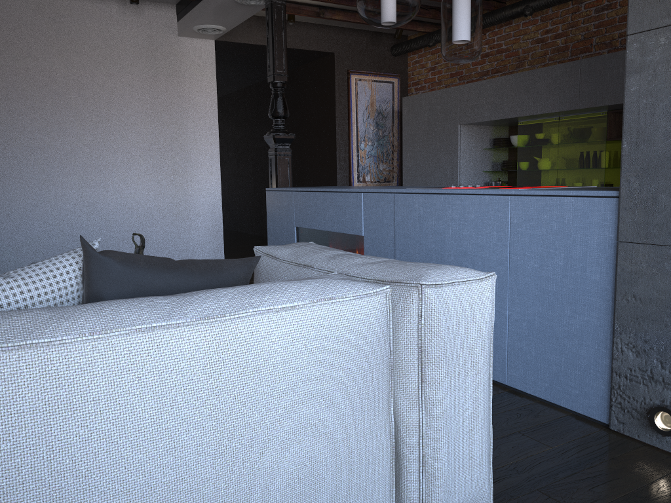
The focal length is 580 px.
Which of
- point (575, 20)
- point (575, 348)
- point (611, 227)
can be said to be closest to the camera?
point (611, 227)

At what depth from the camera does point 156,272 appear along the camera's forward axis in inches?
54.3

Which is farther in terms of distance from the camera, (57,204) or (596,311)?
(57,204)

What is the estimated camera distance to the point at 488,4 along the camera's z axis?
599 cm

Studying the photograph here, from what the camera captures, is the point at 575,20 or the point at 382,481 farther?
the point at 575,20

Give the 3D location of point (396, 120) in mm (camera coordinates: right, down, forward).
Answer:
(795, -1745, 7541)

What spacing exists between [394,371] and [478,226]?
126 cm

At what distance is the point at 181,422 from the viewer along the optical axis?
1102 millimetres

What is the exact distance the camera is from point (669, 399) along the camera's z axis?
6.09ft

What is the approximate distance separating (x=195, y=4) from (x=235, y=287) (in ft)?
16.4

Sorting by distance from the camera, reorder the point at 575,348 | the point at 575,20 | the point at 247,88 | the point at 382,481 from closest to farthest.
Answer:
the point at 382,481, the point at 575,348, the point at 575,20, the point at 247,88

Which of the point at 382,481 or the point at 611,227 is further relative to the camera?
the point at 611,227

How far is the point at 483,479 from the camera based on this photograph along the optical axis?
154 centimetres

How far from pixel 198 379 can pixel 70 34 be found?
18.2 feet

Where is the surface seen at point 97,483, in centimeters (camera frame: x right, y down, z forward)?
(-42, 40, 102)

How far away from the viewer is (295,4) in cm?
602

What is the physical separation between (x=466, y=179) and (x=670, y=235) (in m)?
4.26

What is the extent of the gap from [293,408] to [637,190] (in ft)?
4.49

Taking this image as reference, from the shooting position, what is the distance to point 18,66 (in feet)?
17.7

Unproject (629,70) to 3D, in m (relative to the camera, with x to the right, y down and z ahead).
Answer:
(0.95, -0.60, 1.88)

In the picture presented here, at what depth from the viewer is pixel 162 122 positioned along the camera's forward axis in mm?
6100

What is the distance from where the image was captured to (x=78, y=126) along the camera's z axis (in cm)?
570

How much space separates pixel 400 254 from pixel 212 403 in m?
2.03
